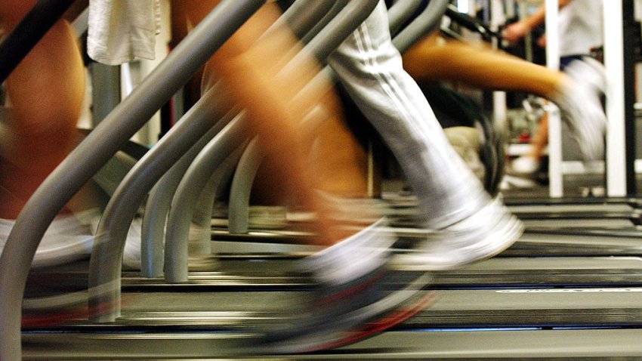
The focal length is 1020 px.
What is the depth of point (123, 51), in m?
2.069
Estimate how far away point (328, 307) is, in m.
1.761
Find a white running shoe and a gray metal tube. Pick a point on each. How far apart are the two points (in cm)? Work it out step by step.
White running shoe: at (466, 240), depth ~ 212.6 cm
Gray metal tube: at (132, 202), depth ~ 203.9 cm
Gap in the image plane ~ 68.2 cm
Depth gap = 212.6 - 203.9 = 8.7 cm
Distance = sqrt(gap in the image plane**2 + depth gap**2) = sqrt(68.2**2 + 8.7**2) = 68.8 cm
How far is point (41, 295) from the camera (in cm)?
201.4
